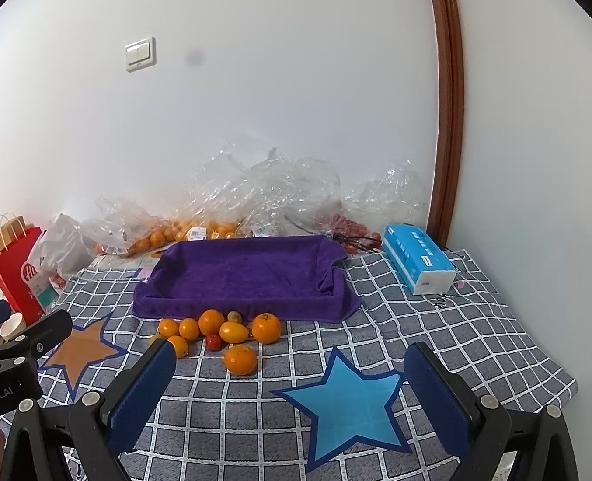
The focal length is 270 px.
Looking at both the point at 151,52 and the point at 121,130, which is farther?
the point at 121,130

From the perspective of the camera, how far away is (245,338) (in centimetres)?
36.2

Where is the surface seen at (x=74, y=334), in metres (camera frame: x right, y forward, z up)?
(-0.401, 0.342, -0.158)

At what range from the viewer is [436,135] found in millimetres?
637

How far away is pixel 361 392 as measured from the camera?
282 millimetres

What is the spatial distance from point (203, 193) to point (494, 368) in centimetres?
67.6

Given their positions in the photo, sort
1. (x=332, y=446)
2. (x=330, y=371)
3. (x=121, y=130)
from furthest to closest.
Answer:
(x=121, y=130), (x=330, y=371), (x=332, y=446)

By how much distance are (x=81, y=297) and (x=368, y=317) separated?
576 millimetres

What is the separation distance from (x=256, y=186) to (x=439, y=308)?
462mm

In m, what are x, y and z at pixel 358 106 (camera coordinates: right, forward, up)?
(0.156, 0.604, 0.339)

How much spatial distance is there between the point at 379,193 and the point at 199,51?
1.871 feet

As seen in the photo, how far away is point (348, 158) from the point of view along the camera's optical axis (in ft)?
2.179

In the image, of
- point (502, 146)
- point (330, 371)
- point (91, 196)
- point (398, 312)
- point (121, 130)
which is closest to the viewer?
point (330, 371)

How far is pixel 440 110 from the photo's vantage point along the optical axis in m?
0.599

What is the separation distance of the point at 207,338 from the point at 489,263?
0.611 meters

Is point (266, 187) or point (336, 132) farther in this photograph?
point (336, 132)

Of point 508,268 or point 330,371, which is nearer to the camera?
point 330,371

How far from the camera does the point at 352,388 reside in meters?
0.287

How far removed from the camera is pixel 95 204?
0.664 meters

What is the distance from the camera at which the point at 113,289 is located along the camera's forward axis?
1.541ft

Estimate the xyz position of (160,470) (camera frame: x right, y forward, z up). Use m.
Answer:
(-0.146, 0.181, -0.243)

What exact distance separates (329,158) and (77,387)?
71.0 centimetres

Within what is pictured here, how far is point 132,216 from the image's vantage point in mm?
537
